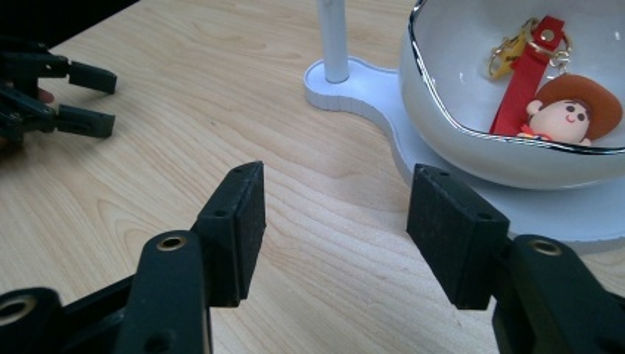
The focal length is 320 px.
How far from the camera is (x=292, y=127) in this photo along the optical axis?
26.2cm

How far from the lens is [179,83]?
1.082 feet

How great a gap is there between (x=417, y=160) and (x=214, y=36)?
0.298m

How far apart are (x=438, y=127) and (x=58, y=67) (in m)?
0.352

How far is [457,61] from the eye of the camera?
21.6 centimetres

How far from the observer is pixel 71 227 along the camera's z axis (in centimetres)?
23.5

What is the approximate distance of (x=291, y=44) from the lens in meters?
0.341

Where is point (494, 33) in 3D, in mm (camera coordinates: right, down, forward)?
(121, -95, 210)

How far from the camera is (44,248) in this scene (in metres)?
0.227

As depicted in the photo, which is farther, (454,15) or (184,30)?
(184,30)

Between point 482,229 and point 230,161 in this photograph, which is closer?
point 482,229

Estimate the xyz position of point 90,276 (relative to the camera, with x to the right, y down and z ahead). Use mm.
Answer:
(-144, 65, 207)

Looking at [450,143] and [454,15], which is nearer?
[450,143]

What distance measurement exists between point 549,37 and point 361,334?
207mm

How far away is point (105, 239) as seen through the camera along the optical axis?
0.732 feet

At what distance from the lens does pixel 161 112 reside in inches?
11.96

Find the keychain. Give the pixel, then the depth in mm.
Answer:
(565, 103), 165 mm

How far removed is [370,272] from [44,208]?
256 mm
